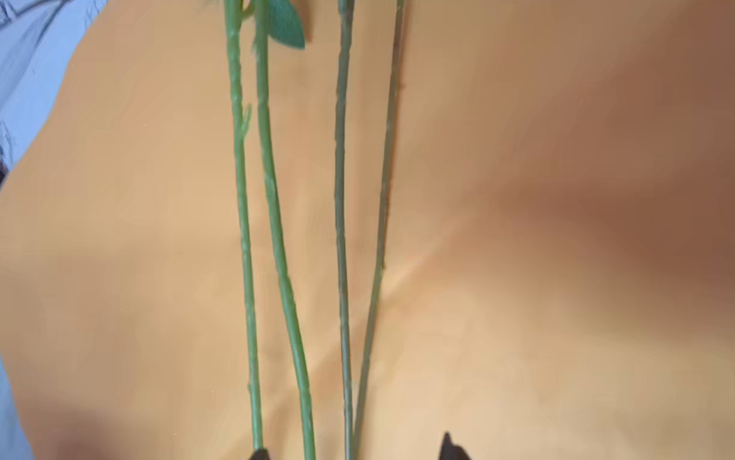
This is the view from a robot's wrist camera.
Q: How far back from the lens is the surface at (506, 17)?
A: 17.3 cm
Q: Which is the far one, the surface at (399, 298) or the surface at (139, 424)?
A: the surface at (139, 424)
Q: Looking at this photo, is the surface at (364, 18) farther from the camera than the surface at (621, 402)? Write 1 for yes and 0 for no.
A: 1
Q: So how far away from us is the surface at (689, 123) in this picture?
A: 14.5 cm
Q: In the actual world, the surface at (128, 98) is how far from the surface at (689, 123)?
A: 31.2 cm
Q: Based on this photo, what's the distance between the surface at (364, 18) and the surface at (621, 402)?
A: 18.9 cm
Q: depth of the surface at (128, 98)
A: 27.9 cm
